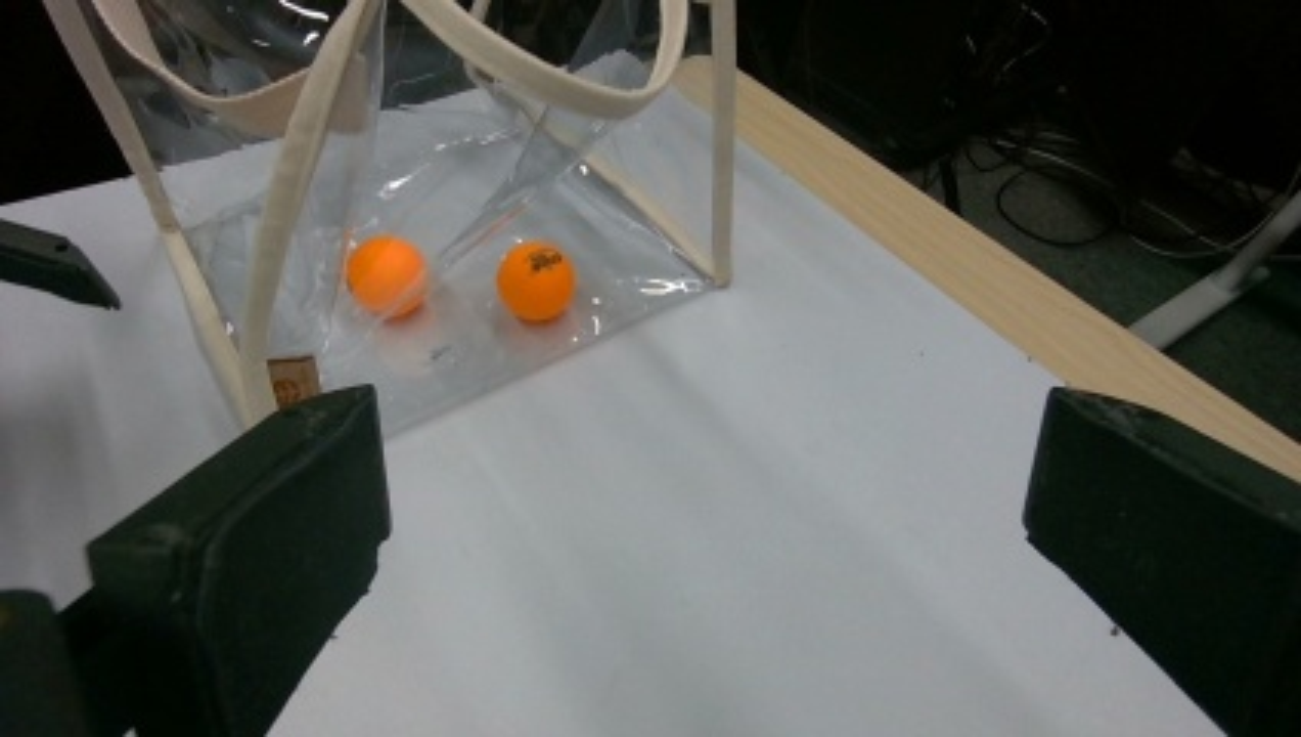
Tell me the width of the orange ball at <535, 271> in the real world. [cm]
Answer: 4.0
If you stretched a string from the bag at <440, 201> straight to the orange ball at <535, 271>, how long would it be (cm)?
Answer: 11.8
Could you estimate how far the orange ball at <535, 271> is from the camera (cm)?
Answer: 34.2
